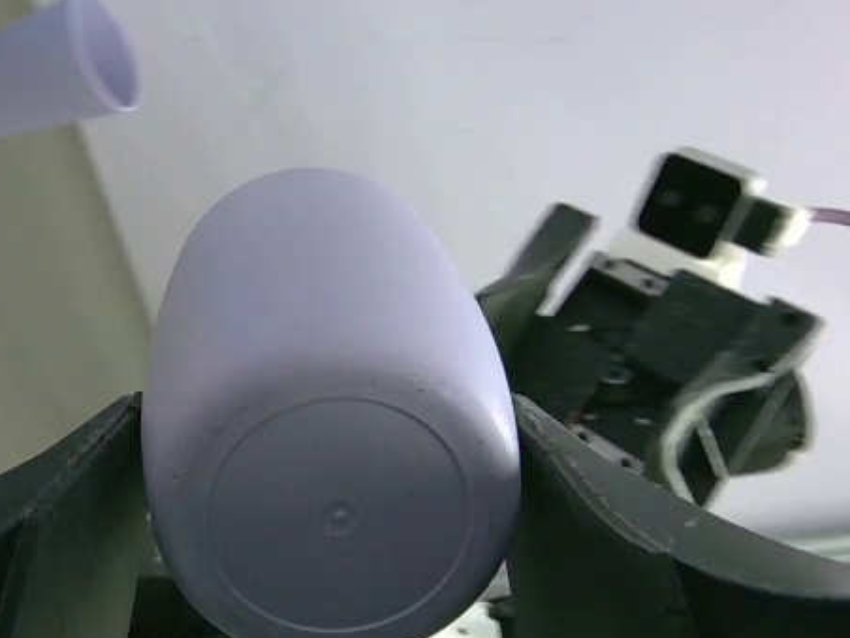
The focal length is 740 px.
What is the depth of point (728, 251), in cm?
33.6
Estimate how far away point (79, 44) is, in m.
0.487
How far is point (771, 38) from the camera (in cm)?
63.9
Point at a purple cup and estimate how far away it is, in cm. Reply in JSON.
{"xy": [59, 66], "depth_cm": 49.1}
